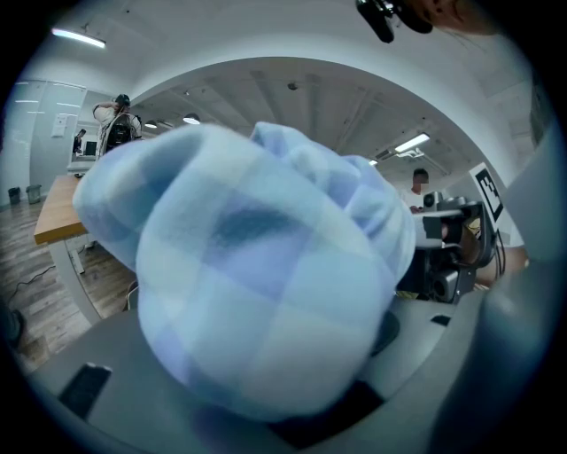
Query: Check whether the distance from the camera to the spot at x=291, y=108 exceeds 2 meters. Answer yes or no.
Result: Yes
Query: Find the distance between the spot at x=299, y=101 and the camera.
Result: The depth is 3.1 meters.
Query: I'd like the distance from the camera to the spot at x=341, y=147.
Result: It's about 5.1 meters away.
